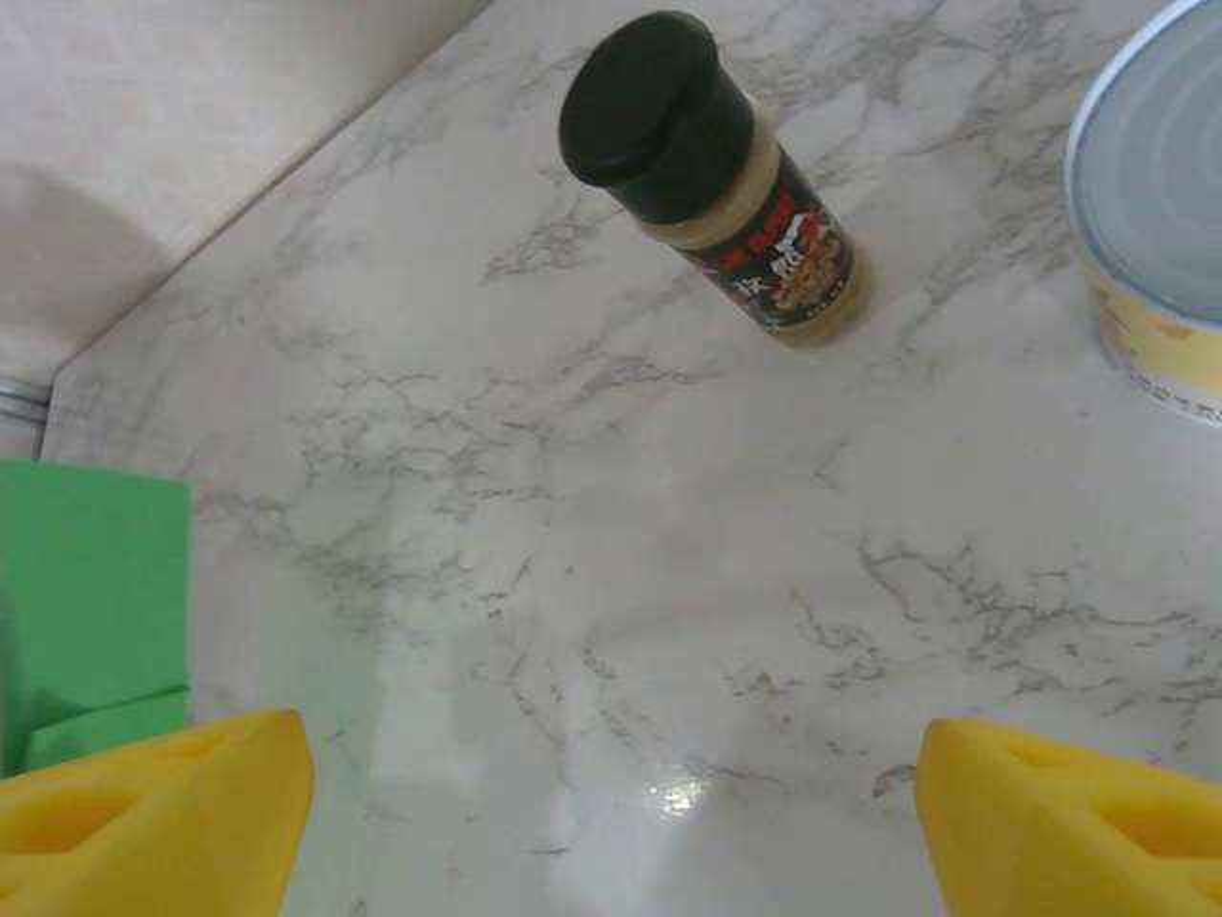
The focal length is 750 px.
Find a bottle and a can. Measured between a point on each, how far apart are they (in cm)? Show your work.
Bottle: at (659, 128), depth: about 15.5 cm
Can: at (1142, 161), depth: about 13.8 cm
Gap in the image plane: about 8.9 cm
Depth gap = 15.5 - 13.8 = 1.7 cm
Distance = sqrt(gap in the image plane^2 + depth gap^2) = sqrt(8.9^2 + 1.7^2) = 9.1 cm
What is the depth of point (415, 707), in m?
0.305
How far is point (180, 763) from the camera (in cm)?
7.6
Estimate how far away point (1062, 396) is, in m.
0.192
